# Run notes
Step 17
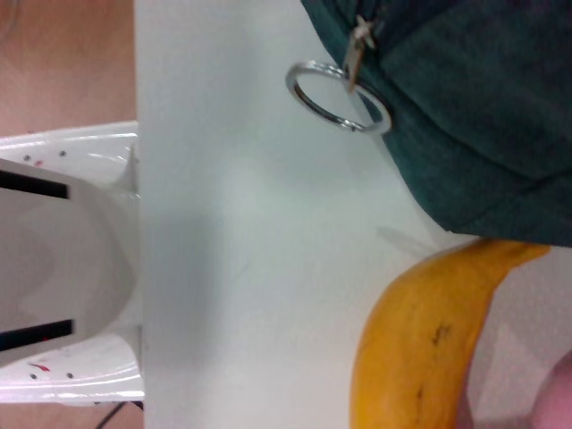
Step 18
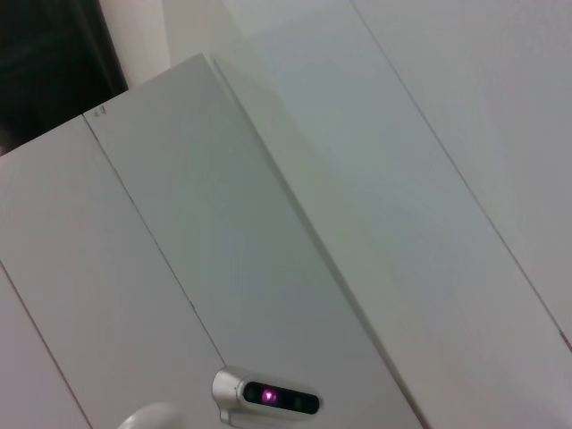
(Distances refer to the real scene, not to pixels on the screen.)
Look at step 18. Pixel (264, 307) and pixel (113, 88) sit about 2275mm from each other.
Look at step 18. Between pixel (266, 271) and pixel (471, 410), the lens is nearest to pixel (471, 410).
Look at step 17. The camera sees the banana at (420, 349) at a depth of 187mm.
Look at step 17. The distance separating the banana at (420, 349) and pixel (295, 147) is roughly 95mm.
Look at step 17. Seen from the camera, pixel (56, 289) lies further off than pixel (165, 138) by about 360mm.
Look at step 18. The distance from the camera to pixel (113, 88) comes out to 3221mm.
